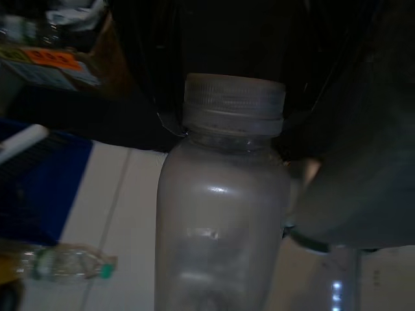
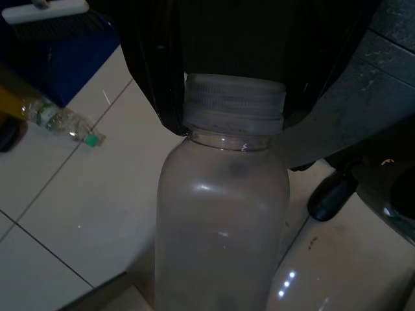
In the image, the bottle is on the left.
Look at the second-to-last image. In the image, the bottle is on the left.
